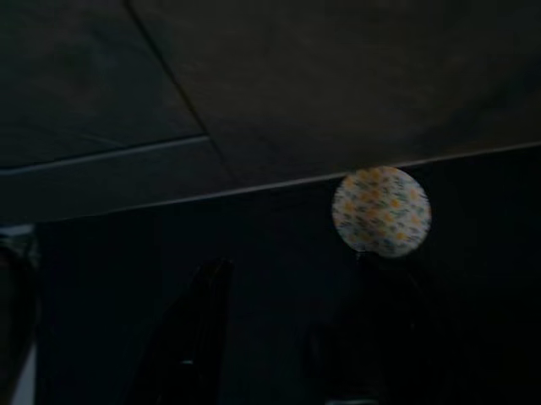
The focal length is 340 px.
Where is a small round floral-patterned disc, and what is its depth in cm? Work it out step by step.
Position in the image: (382, 217)
Edges: (334, 200), (430, 221)
Apparent size = sqrt((430 - 334)^2 + (221 - 200)^2) = 98 px
Actual size ≈ 19.3 cm
Distance from the camera = focal length * actual size / apparent size = 340 * 19.3 / 98 = 67.0 cm
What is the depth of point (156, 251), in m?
0.717
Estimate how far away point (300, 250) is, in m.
0.692
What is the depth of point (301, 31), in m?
0.243
